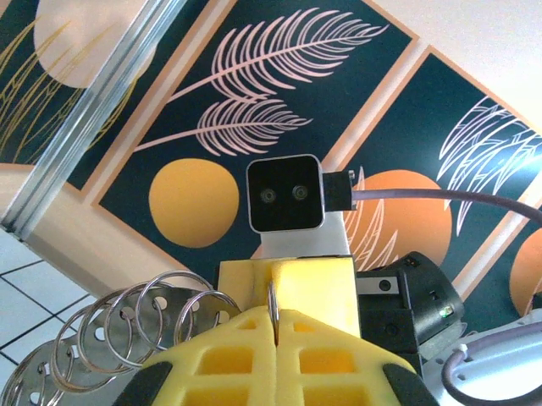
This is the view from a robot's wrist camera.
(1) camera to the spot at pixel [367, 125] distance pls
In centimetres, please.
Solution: 63.5 centimetres.
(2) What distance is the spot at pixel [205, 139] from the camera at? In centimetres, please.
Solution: 64.7 centimetres.
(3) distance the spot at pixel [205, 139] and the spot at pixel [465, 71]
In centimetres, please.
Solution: 50.6 centimetres.
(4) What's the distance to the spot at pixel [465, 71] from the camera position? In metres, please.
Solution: 0.621 metres.
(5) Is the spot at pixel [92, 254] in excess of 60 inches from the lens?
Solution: Nope.
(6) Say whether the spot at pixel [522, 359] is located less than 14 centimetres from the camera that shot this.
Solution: Nope.
